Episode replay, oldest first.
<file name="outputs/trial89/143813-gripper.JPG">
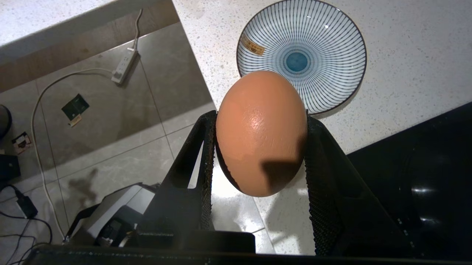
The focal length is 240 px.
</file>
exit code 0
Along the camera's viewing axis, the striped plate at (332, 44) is 1.2 ft out.
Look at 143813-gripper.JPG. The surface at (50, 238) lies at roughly 3.9 ft from the camera.
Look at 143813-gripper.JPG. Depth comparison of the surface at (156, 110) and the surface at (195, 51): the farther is the surface at (156, 110).
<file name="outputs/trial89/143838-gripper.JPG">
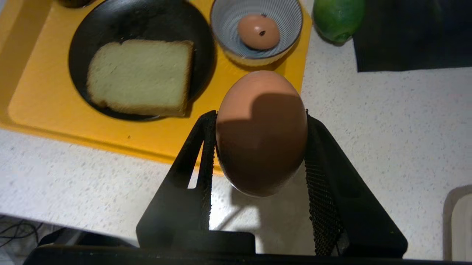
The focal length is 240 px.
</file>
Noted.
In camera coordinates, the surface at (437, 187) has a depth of 1.0 ft.
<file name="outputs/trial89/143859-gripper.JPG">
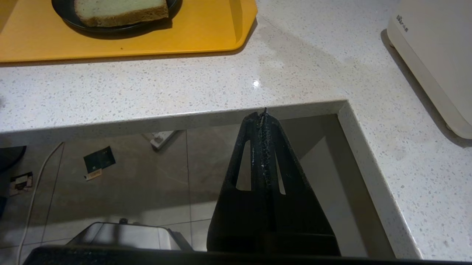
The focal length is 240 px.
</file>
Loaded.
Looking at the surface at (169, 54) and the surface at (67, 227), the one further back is the surface at (67, 227).
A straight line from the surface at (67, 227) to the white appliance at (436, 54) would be 4.4 ft long.
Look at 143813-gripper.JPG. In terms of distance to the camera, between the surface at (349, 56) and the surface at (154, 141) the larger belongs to the surface at (154, 141).
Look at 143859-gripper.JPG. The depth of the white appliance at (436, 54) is 1.0 ft.
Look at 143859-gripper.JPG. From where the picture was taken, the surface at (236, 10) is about 1.3 ft away.
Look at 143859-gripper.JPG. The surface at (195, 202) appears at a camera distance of 3.6 ft.
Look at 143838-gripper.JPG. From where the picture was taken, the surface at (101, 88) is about 1.0 ft away.
